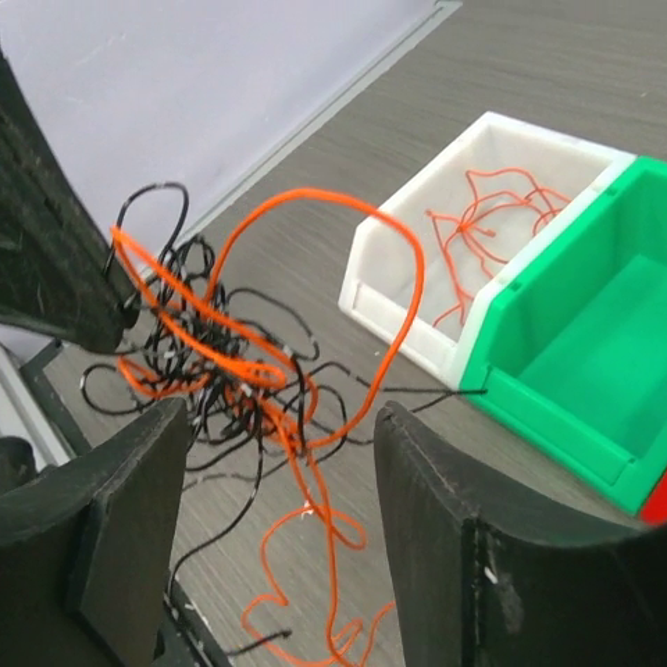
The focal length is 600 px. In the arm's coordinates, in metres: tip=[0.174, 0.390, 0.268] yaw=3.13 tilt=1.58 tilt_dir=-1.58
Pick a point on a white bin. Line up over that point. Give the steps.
White bin: at (571, 166)
Going straight down, the gripper lands at: (452, 651)
Gap right in the picture ≈ 0.143 m
Gap up in the picture ≈ 0.271 m
Picture right, in the arm's axes = (cos(yaw), sin(yaw)) = (cos(3.13), sin(3.13)) = (-1.000, 0.012)
Picture up, in the arm's axes = (-sin(yaw), cos(yaw)) = (-0.012, -1.000)
Move = gap right × picture right + gap up × picture up = 0.143 × (-1.000, 0.012) + 0.271 × (-0.012, -1.000) = (-0.146, -0.269) m
Target = tip + move = (0.174, 0.390) + (-0.146, -0.269) = (0.028, 0.121) m
Length of the move = √((-0.146)² + (-0.269)²) = 0.306 m
Already lined up (within 0.02 m)? 0.306 ≥ 0.02, so no
